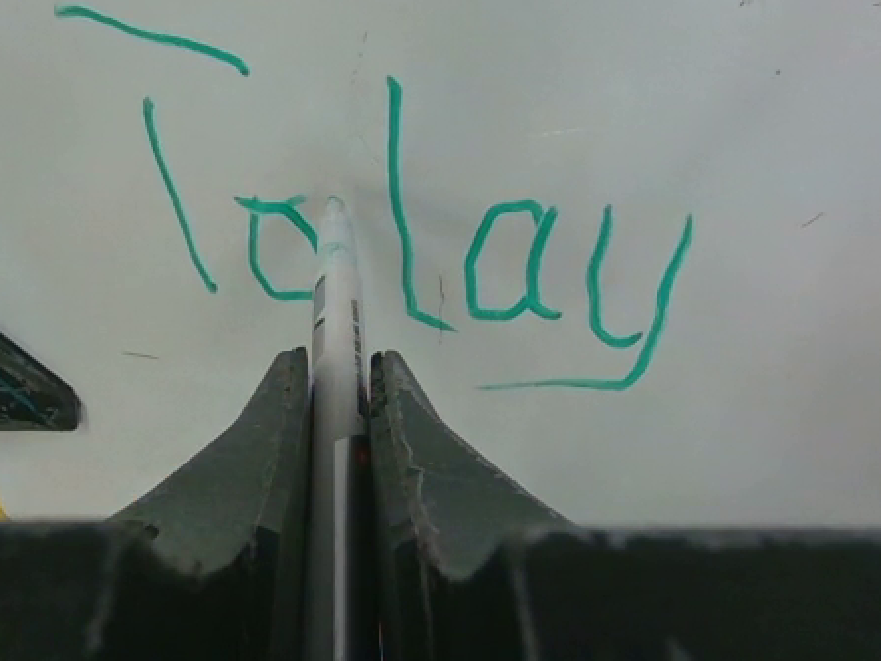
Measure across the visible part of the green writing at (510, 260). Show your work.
True span ≈ 1.8 cm
Endpoints: (464, 262), (539, 259)
Apparent span = √((539 - 464)² + (262 - 259)²) = 75 px
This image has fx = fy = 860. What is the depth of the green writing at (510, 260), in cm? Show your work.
Depth = focal length × true span / apparent span = 860 × 1.8 / 75 = 20.6 cm
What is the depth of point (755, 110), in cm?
17.6
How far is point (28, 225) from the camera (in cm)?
23.2
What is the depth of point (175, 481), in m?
0.09
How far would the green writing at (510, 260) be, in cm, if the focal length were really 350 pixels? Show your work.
Depth = focal length × true span / apparent span = 350 × 1.8 / 75 = 8.4 cm
